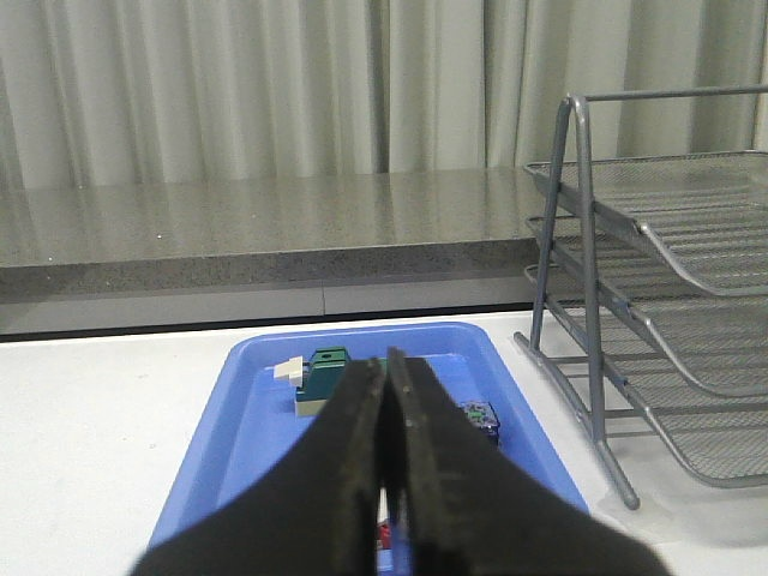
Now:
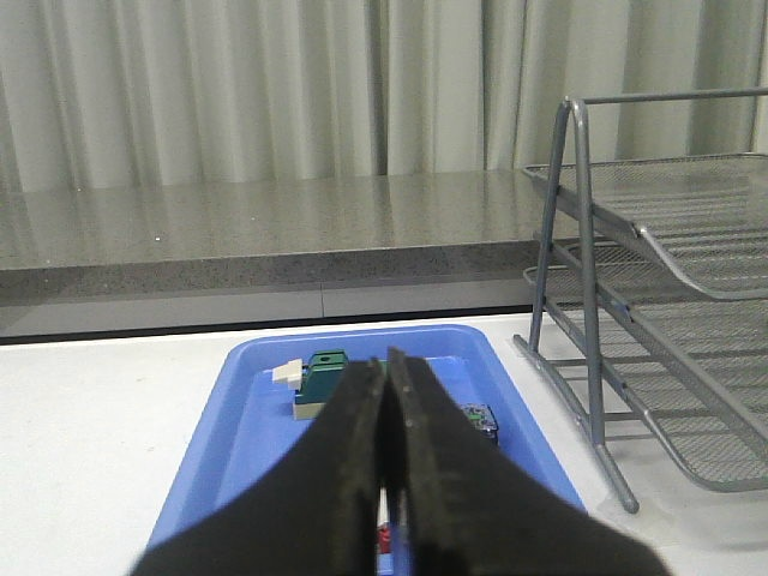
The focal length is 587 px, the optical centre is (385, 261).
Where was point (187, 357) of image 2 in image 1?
[189, 354]
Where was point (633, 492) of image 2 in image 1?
[633, 488]
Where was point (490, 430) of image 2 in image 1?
[491, 426]
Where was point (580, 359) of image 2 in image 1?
[581, 356]
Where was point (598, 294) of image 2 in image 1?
[599, 292]
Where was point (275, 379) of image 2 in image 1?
[276, 376]
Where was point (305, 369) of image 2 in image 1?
[306, 366]
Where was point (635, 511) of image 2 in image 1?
[635, 508]
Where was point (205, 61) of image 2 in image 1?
[206, 59]
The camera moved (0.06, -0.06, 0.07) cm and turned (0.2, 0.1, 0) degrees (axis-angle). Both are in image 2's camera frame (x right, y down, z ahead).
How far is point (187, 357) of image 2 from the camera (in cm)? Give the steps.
Same point in image 1: (189, 354)
Lens distortion: small
Corrected for the turn = (189, 354) rotated by (-0.2, -0.1, 0) degrees = (188, 356)
Shift in x = 188 - 187 = 1 px, too small to triangulate
Depth ≈ 65.7 cm
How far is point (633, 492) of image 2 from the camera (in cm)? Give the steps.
Same point in image 1: (633, 488)
Lens distortion: small
Corrected for the turn = (633, 488) rotated by (-0.2, -0.1, 0) degrees = (632, 490)
Shift in y = 490 - 492 = -2 px, too small to triangulate
Depth ≈ 42.0 cm
